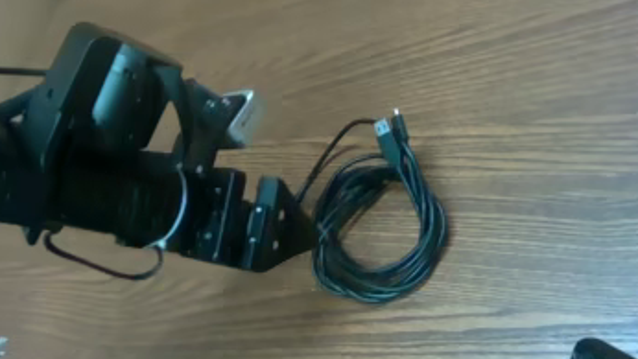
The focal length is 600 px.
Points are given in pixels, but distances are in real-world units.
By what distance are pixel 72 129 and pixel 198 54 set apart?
499 millimetres

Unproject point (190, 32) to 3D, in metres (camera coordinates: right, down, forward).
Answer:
(-0.188, -0.215, 0.852)

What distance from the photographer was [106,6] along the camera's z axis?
3.373 ft

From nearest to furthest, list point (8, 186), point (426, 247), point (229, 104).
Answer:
1. point (8, 186)
2. point (229, 104)
3. point (426, 247)

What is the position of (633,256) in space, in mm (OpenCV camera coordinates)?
(218, 53, 434)

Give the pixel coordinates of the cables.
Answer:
(434, 234)

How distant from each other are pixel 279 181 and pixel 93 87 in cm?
14.8

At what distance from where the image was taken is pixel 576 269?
44.8 cm

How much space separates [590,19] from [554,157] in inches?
5.59

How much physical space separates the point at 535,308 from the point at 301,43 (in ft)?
1.35

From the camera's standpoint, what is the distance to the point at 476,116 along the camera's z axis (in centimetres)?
54.9

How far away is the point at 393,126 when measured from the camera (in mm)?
530

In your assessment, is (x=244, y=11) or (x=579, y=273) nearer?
(x=579, y=273)

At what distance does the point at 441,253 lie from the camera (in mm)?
503

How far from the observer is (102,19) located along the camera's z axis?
39.85 inches

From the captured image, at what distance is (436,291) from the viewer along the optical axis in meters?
0.49

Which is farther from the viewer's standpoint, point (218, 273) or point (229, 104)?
point (218, 273)

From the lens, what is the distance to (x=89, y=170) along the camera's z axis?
0.36 metres
